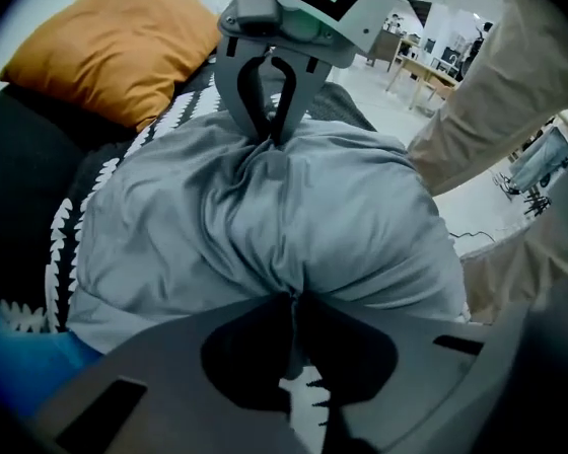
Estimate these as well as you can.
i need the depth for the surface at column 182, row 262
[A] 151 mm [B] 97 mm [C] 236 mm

[B] 97 mm

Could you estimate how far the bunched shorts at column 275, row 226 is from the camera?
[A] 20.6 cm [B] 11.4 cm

[B] 11.4 cm

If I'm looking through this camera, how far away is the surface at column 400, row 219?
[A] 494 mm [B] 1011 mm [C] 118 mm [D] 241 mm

[C] 118 mm

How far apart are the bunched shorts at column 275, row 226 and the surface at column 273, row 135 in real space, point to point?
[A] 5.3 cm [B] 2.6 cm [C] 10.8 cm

[C] 10.8 cm

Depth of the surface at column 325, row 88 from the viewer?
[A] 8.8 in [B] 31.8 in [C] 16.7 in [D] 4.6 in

[A] 8.8 in

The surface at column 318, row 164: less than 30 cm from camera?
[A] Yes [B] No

[A] Yes

